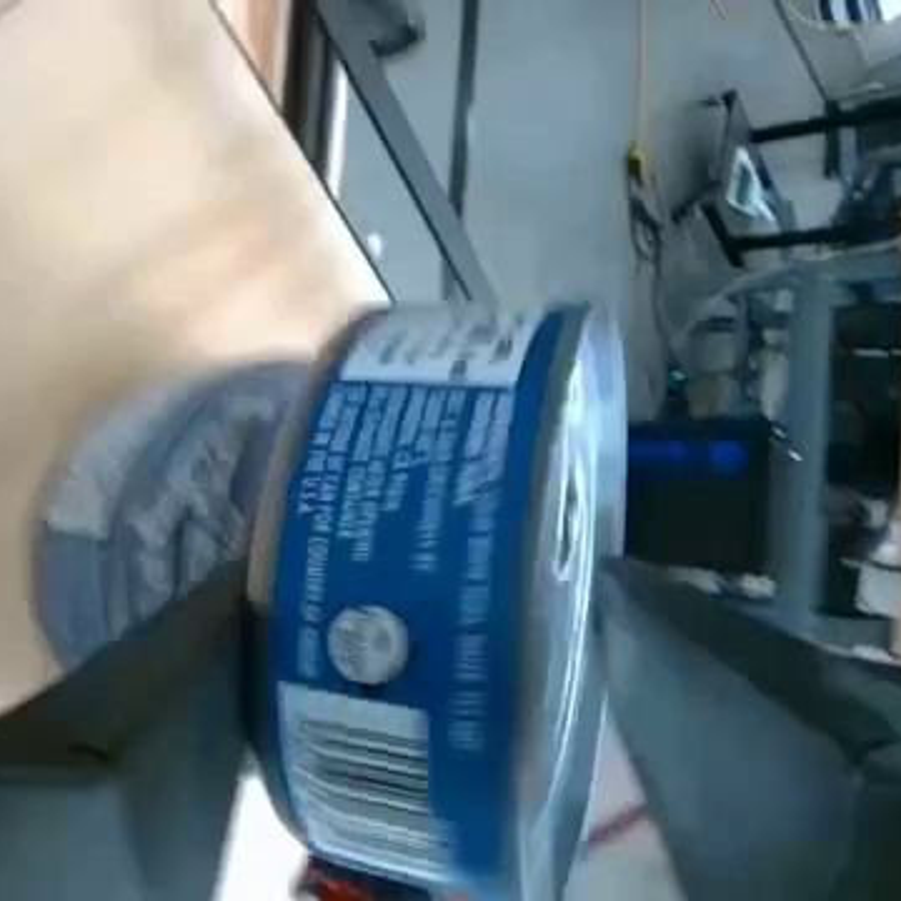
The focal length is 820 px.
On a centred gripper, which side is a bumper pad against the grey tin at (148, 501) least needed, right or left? right
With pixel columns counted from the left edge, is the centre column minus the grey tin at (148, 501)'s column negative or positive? positive
